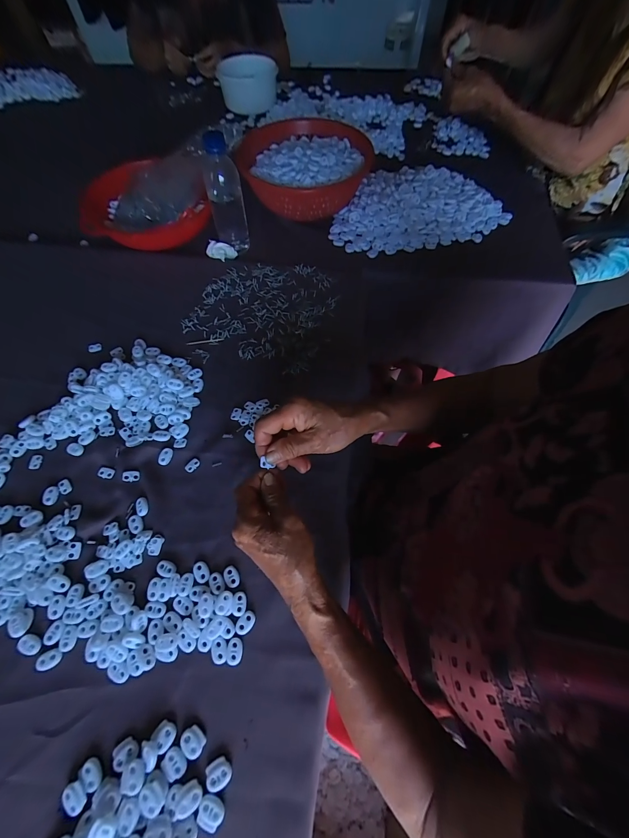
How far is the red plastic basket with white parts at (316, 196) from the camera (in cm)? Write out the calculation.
Endpoints: (233, 156), (375, 156)
True span ≈ 28.0 cm
Span in the image = 375 − 233 = 142 px
Focal length ≈ 310 px
Distance = focal length × true span ÷ span in the image = 310 × 28.0 ÷ 142 = 61.1 cm
